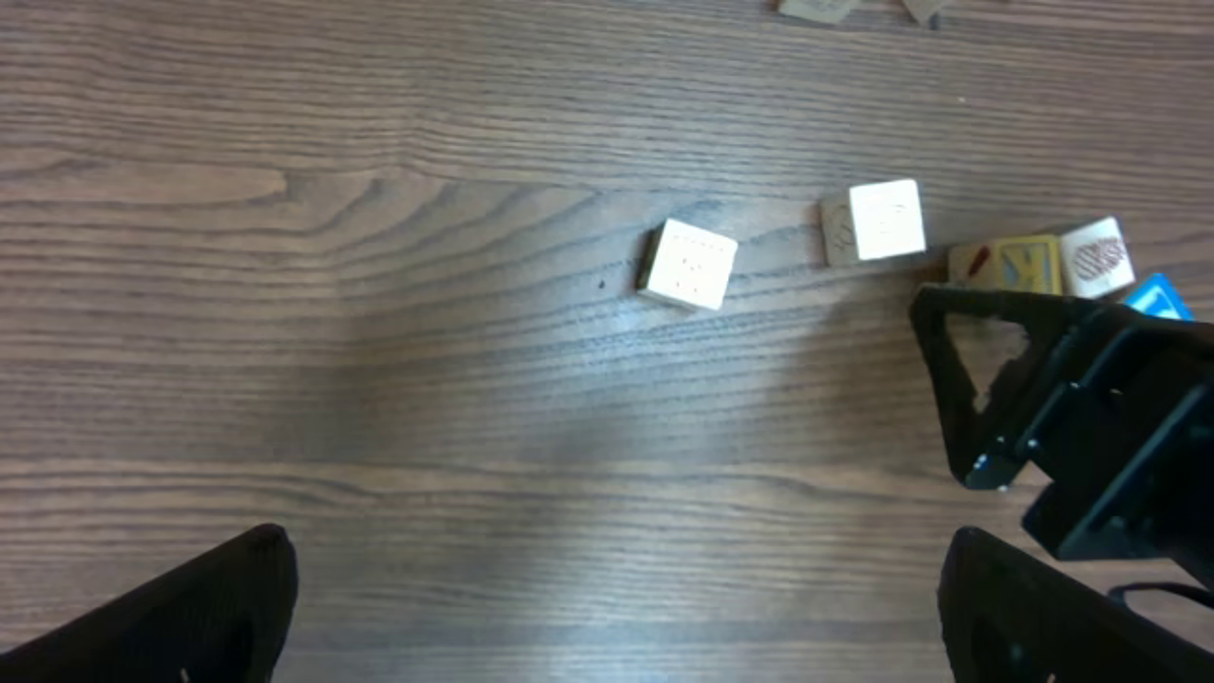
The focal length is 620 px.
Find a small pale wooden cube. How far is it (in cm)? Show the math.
Position in the image: (875, 215)
Opposite edges: (867, 185), (877, 258)
Apparent size = √((877 − 867)² + (258 − 185)²) = 74 px
Real size ≈ 3.1 cm
Depth = focal length × real size ÷ apparent size = 620 × 3.1 ÷ 74 = 26.0 cm
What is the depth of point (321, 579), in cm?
26.0
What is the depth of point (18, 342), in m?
0.24
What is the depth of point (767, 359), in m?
0.28
